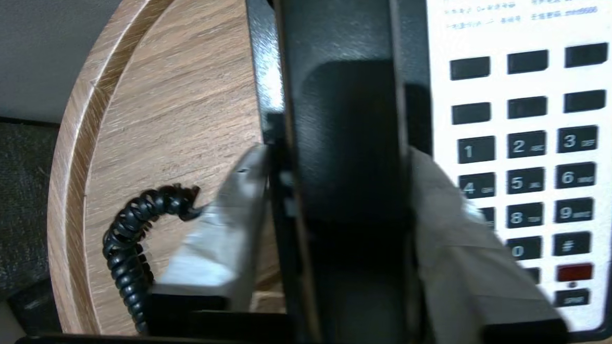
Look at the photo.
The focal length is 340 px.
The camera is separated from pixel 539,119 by 14.0 centimeters.
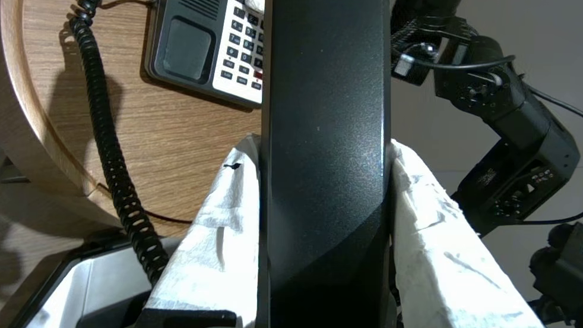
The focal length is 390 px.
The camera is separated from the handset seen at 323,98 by 9.9 centimeters.
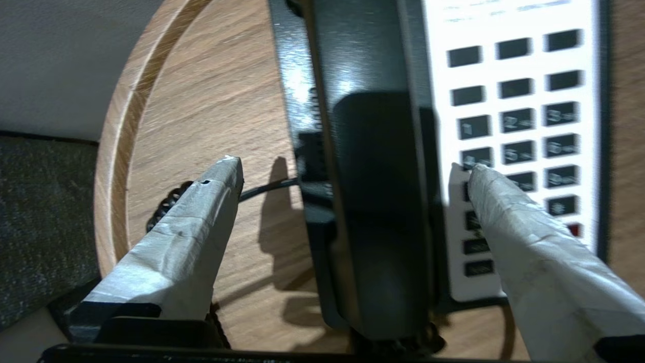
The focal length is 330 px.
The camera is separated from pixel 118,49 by 41.3 centimeters.
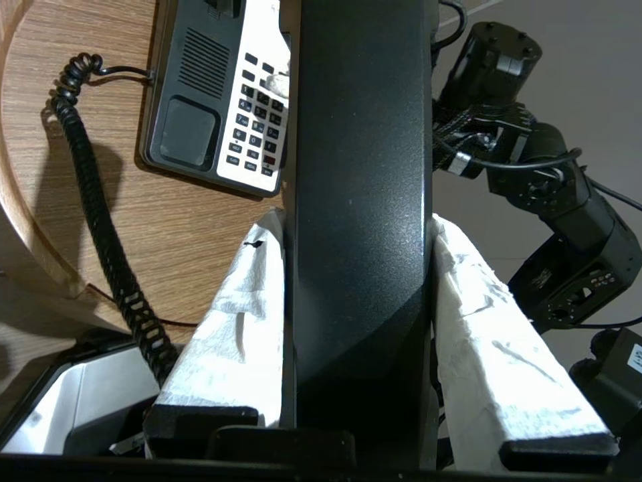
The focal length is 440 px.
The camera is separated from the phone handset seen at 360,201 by 10.1 centimeters.
